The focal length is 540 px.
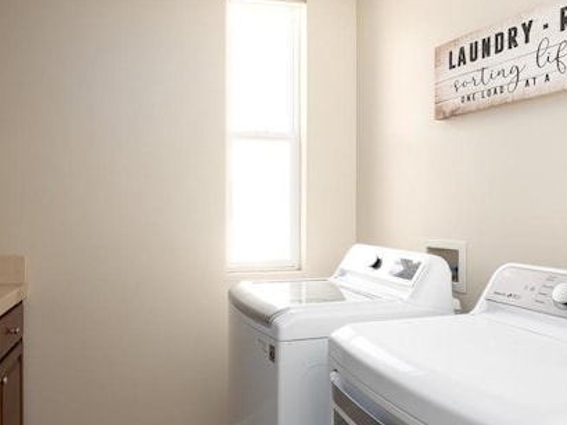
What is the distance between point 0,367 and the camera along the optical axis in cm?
203

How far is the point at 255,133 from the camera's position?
9.30 ft

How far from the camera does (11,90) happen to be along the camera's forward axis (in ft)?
7.85

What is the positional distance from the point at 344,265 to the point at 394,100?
853 millimetres

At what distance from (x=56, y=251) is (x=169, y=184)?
0.61 metres

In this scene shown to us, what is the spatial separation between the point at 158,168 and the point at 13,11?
37.6 inches

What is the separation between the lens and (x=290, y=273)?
2842 mm

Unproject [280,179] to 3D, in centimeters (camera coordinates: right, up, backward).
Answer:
(-2, 18, -289)

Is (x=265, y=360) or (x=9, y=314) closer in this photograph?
(x=265, y=360)

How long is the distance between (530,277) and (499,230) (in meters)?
0.46

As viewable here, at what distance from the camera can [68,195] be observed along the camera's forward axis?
2.47 metres

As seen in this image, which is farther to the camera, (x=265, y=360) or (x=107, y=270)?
(x=107, y=270)

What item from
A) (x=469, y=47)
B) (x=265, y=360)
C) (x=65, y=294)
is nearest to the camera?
(x=265, y=360)

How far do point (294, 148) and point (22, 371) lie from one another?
5.65ft

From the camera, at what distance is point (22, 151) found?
2.41 m

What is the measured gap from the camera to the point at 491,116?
6.45 feet

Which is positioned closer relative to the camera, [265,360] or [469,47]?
[265,360]

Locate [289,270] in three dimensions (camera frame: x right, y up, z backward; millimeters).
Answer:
(28, -309, -2848)

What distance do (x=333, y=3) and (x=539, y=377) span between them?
2.36 m

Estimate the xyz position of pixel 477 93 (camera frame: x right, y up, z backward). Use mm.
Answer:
(712, 438, -1997)

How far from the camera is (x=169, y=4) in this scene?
2.60m

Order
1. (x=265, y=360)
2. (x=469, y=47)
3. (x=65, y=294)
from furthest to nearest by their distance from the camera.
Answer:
1. (x=65, y=294)
2. (x=469, y=47)
3. (x=265, y=360)

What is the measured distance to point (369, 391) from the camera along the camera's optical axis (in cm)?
116
